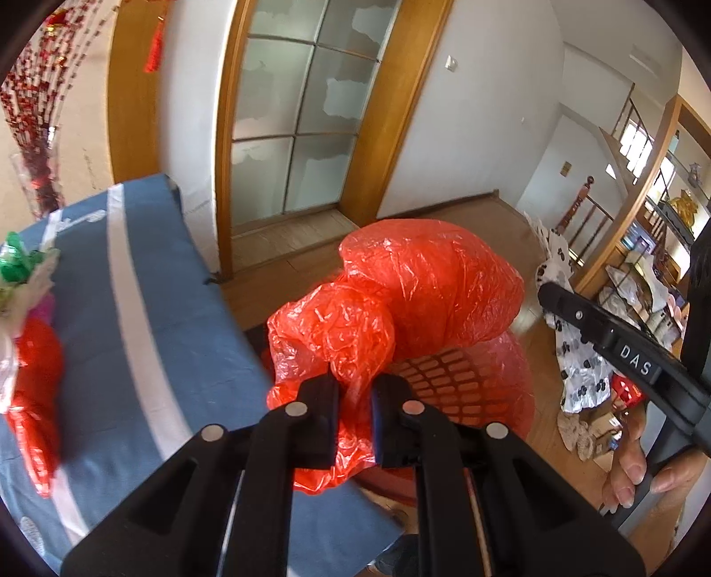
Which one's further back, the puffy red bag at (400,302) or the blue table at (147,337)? blue table
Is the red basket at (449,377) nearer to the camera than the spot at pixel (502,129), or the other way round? red basket at (449,377)
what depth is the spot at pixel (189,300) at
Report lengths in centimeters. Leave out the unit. 21.8
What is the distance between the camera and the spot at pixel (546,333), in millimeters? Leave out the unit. 1564
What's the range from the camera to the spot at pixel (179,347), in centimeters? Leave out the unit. 18.5
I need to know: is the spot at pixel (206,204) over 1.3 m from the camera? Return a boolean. false
